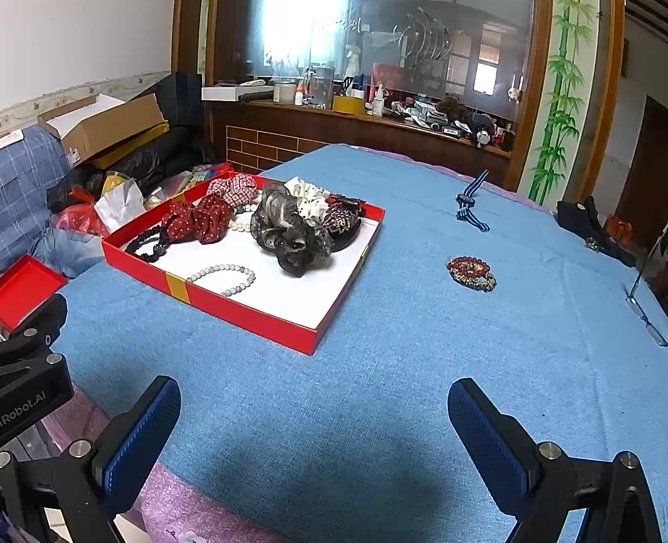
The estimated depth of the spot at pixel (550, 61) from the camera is 29 inches.
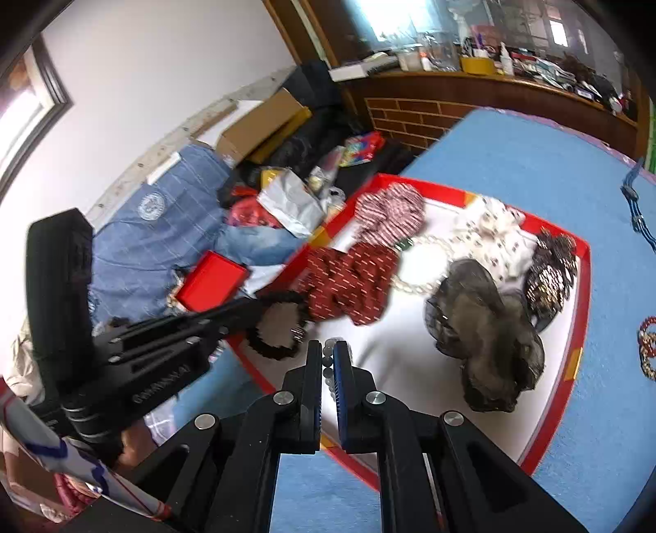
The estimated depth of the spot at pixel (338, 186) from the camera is 36 inches.
